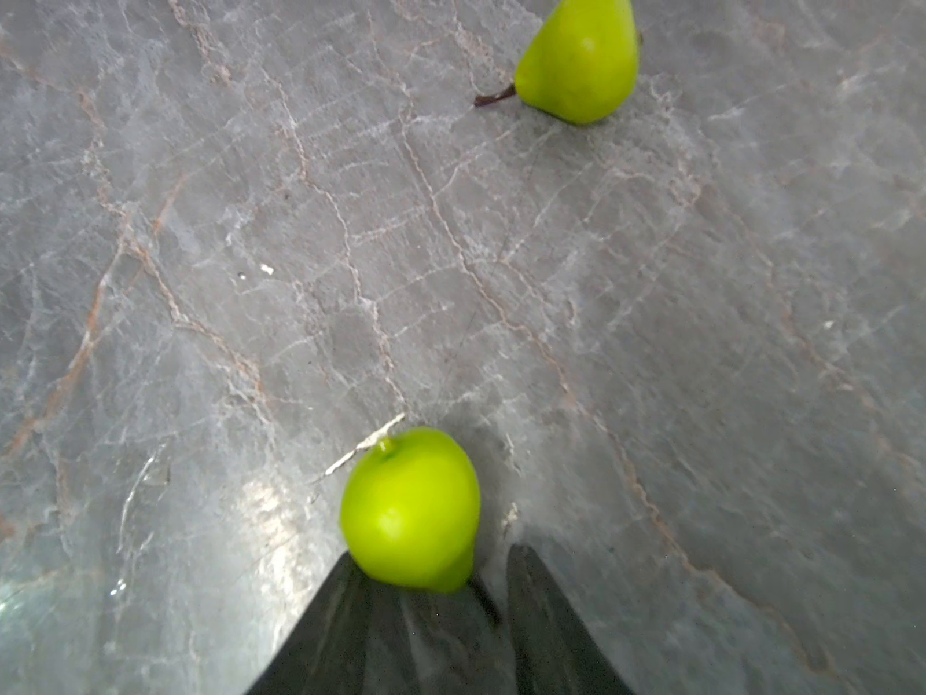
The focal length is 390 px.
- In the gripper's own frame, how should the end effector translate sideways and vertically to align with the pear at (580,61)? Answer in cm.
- The in-plane displacement from the gripper axis to the pear at (580,61) amounts to 4.1 centimetres right and 10.4 centimetres up.
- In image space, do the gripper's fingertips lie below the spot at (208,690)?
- No.
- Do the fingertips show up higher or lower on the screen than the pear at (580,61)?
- The fingertips are lower in the 2D image.
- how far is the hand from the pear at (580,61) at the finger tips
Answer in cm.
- The gap from the gripper tips to the pear at (580,61) is around 12.9 centimetres.
